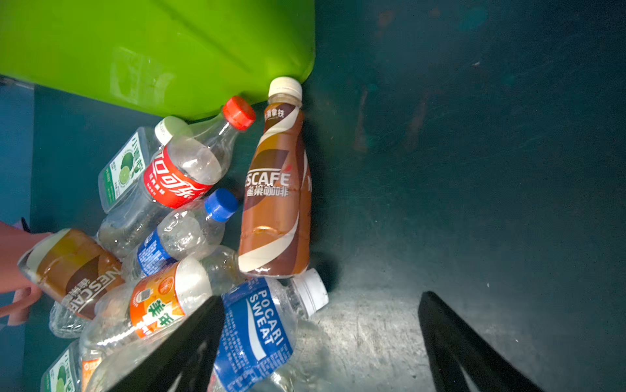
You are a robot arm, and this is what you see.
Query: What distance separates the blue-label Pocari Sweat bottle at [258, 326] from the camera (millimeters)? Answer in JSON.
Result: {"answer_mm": 150}
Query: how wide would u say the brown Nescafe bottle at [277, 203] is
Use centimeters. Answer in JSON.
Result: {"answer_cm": 5}
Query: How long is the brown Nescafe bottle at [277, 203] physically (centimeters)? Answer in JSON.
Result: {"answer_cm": 16}
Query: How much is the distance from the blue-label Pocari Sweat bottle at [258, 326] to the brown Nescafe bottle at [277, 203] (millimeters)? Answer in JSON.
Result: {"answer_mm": 79}
